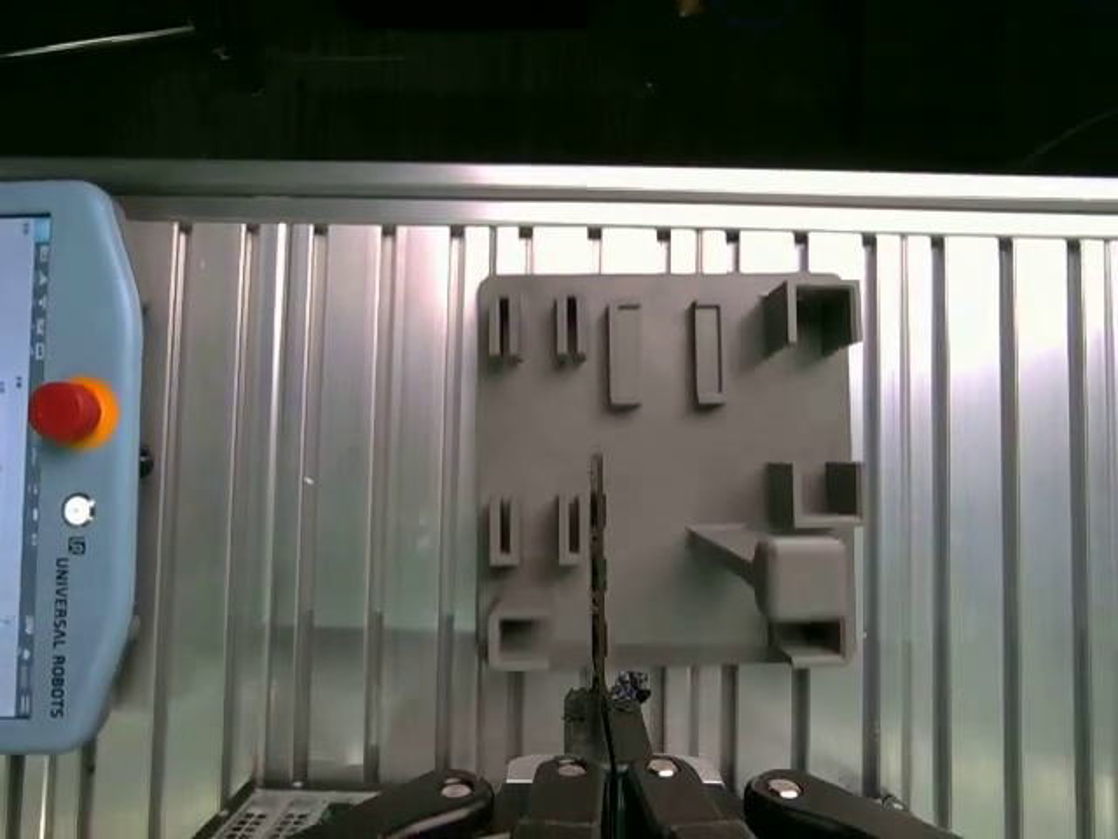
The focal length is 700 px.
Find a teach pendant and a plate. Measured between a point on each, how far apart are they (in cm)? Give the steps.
Teach pendant: pixel (53, 579), depth ≈ 34.6 cm
Plate: pixel (699, 474), depth ≈ 38.2 cm
Difference in the image plane ≈ 33.7 cm
Depth difference = 38.2 − 34.6 = 3.6 cm
Distance = √(difference in the image plane² + depth difference²) = √(33.7² + 3.6²) = 33.9 cm
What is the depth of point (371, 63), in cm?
117.2
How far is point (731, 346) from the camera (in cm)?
38.4
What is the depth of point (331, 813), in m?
0.344
